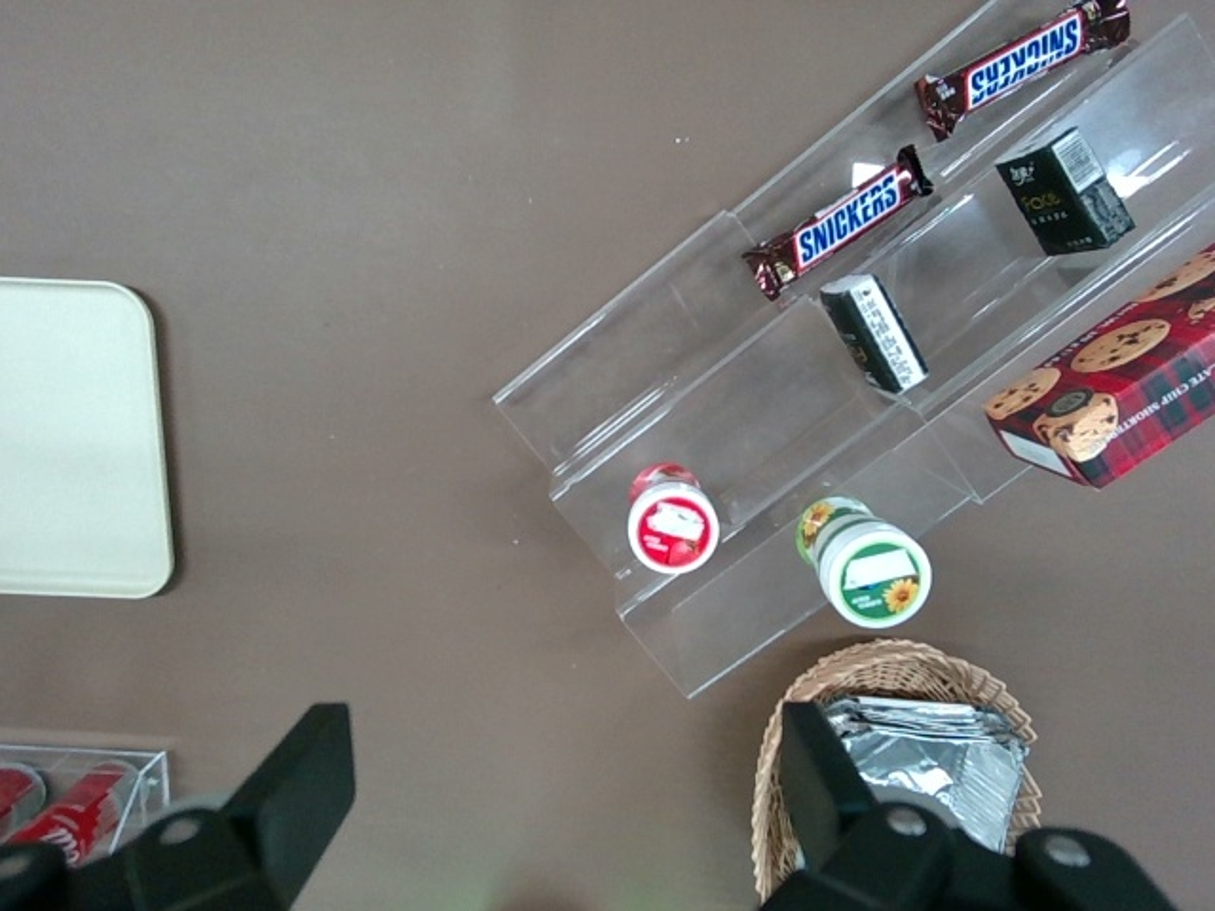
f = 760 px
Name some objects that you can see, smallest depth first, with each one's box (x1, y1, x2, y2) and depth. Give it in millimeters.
- white tub red label: [628, 482, 720, 573]; 403 mm
- chocolate bar: [820, 275, 928, 393]; 432 mm
- chocolate bar: [742, 146, 932, 300]; 503 mm
- silver foil package: [824, 697, 1029, 852]; 580 mm
- clear acrylic stepped rack: [495, 0, 1215, 695]; 590 mm
- wicker basket: [752, 640, 1042, 900]; 621 mm

